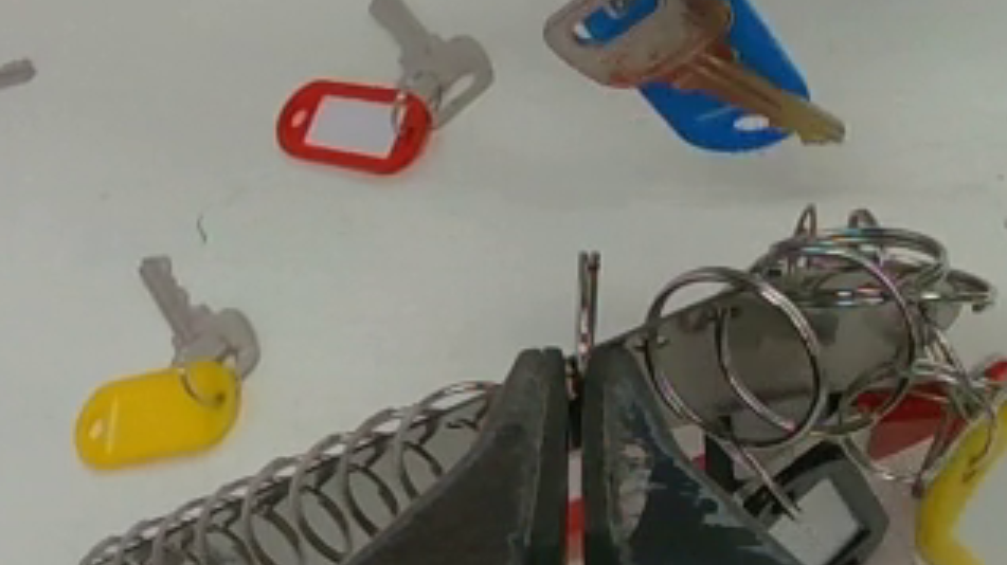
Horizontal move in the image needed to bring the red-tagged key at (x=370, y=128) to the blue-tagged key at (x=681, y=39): right.
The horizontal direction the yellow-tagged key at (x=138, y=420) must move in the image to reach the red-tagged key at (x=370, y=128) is right.
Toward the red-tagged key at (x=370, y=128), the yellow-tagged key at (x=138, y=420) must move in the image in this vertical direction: up.
